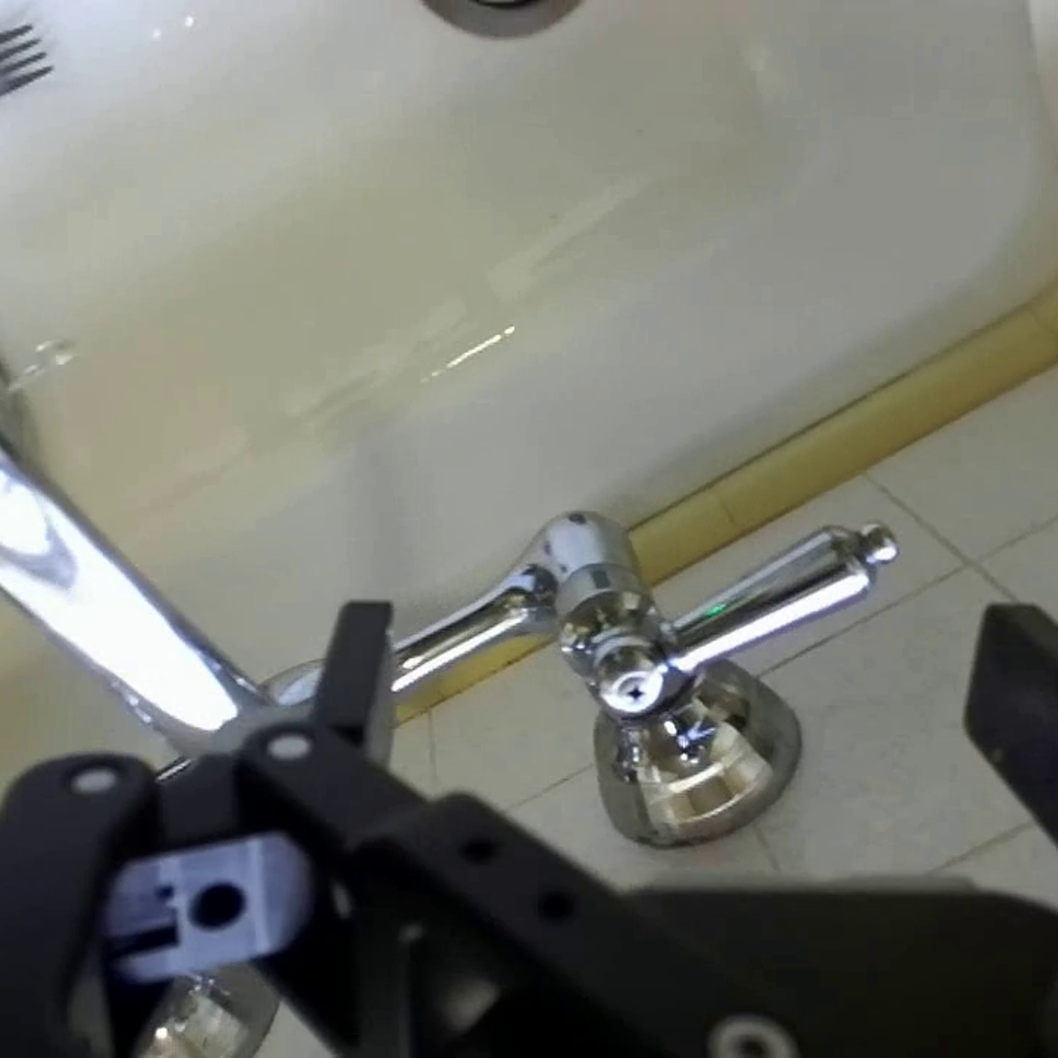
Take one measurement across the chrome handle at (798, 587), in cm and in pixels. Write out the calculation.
Actual size ~ 6.1 cm
Endpoints: (672, 660), (890, 535)
Size in pixels = sqrt((890 - 672)**2 + (660 - 535)**2) = 251 px
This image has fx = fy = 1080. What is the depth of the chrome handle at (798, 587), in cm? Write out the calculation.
Depth = focal length * actual size / size in pixels = 1080 * 6.1 / 251 = 26.2 cm
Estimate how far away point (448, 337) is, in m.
0.596
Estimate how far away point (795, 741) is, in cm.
35.3
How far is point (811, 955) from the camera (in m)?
0.088
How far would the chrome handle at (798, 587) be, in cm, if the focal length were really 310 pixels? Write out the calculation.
Depth = focal length * actual size / size in pixels = 310 * 6.1 / 251 = 7.5 cm
